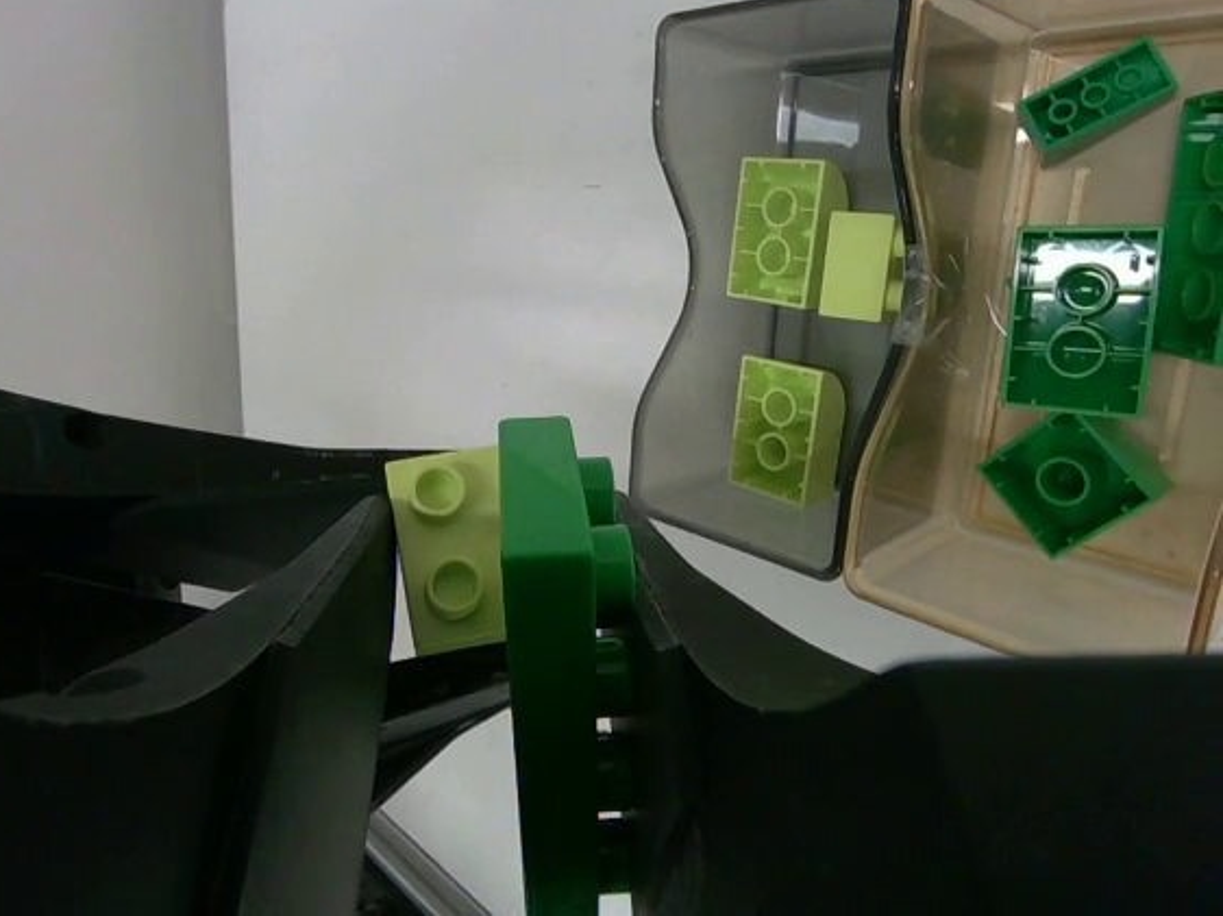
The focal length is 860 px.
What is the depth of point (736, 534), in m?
0.27
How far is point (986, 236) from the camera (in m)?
0.26
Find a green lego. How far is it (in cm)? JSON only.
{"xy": [1076, 475], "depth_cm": 22.6}
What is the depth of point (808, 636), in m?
0.32
